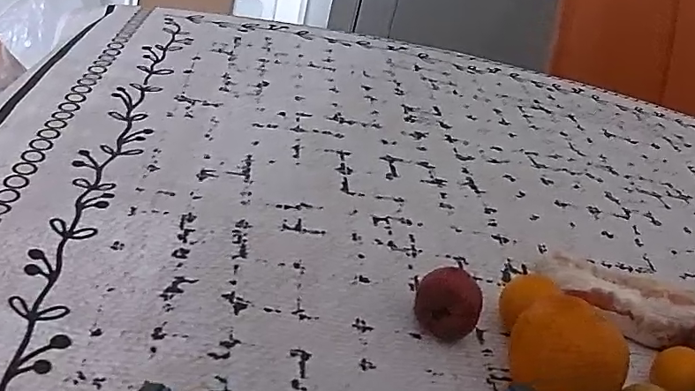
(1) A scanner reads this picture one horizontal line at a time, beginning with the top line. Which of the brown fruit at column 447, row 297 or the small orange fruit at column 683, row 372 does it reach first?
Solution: the brown fruit
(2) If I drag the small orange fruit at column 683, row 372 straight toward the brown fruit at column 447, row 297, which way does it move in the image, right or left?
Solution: left
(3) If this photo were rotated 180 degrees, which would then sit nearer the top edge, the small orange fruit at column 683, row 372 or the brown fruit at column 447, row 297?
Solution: the small orange fruit
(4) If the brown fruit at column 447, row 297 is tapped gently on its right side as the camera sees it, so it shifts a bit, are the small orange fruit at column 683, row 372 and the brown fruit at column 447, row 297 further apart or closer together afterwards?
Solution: further apart
